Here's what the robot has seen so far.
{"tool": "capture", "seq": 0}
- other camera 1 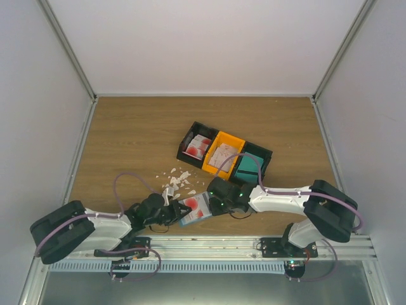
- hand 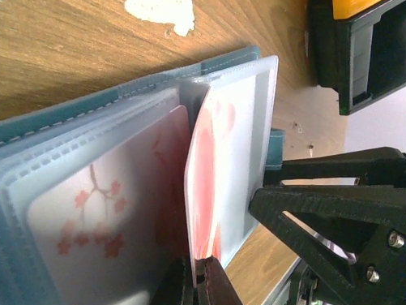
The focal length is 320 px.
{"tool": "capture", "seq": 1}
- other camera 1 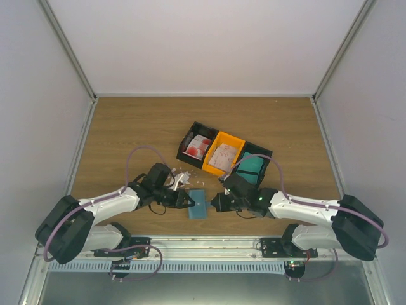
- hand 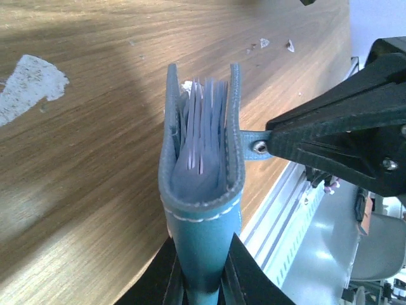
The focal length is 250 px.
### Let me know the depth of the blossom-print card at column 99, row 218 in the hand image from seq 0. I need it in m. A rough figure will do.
Estimated at 0.06 m.

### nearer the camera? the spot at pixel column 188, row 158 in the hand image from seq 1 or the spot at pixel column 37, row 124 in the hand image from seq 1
Pretty sure it's the spot at pixel column 188, row 158 in the hand image from seq 1.

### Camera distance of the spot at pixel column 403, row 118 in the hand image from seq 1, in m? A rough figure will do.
Roughly 0.11 m.

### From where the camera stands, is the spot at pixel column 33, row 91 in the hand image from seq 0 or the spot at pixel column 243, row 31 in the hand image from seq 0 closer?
Closer: the spot at pixel column 33, row 91 in the hand image from seq 0

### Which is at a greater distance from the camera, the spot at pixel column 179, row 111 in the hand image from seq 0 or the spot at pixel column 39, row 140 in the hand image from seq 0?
The spot at pixel column 179, row 111 in the hand image from seq 0 is further away.

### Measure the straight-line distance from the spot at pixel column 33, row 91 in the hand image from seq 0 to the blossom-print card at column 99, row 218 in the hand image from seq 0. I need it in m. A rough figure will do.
I'd say 0.03 m.

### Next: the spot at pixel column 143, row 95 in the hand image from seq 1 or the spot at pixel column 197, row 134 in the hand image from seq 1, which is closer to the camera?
It looks like the spot at pixel column 197, row 134 in the hand image from seq 1 is nearer.

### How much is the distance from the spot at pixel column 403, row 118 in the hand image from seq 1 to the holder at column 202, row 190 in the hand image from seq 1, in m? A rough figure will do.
Estimated: 0.10 m.

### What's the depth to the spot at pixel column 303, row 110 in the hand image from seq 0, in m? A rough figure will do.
Somewhere near 0.28 m.

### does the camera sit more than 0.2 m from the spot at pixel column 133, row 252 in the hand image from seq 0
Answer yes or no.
No

